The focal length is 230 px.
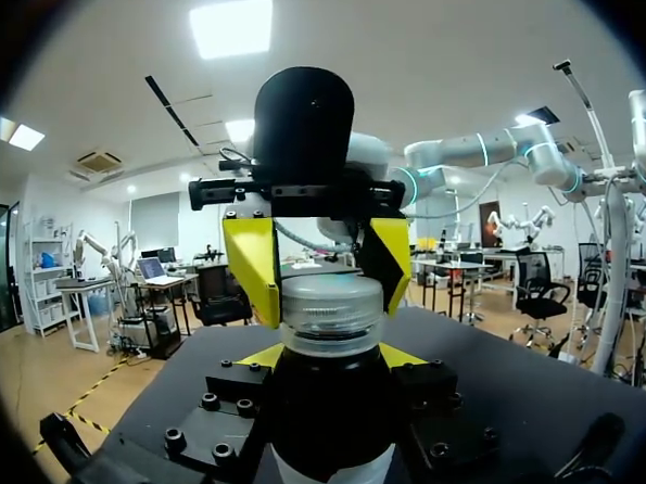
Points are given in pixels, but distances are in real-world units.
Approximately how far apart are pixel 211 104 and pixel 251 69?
0.723 metres

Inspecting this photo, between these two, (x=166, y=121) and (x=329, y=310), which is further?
(x=166, y=121)

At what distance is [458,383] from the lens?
0.835 feet

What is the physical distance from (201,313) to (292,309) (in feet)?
7.842

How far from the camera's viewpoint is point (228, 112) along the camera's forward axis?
222.6 cm

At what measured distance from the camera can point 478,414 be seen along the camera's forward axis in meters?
0.175

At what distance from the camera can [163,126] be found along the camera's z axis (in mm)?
2162

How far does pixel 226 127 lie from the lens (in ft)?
8.398

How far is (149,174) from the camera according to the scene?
11.078 ft

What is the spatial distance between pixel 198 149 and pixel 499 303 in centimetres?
546.3

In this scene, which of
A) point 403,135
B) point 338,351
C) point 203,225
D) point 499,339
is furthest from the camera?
point 203,225

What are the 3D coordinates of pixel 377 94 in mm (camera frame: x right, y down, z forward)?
(569, -1590, 2058)

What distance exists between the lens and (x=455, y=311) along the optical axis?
249.5 cm

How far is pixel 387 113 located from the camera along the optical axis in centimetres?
242.6

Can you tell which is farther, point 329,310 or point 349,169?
point 349,169

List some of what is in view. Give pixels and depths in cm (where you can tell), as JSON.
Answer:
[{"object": "cap", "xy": [332, 314], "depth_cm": 7.6}, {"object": "bottle", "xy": [330, 421]}]

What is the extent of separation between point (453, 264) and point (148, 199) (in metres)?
6.379

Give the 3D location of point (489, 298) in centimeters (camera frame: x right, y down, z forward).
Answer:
(287.7, 94.6, 314.0)
